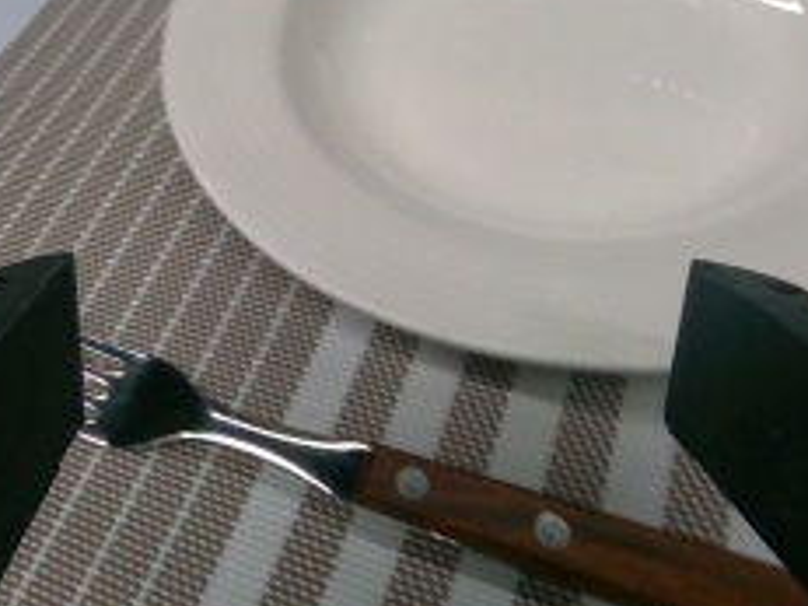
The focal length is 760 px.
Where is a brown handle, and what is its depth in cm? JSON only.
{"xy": [673, 579], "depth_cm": 13.3}
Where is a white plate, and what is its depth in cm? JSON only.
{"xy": [575, 54], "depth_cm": 21.8}
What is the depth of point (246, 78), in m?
0.195
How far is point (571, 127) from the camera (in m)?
0.203
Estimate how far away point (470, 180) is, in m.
0.198
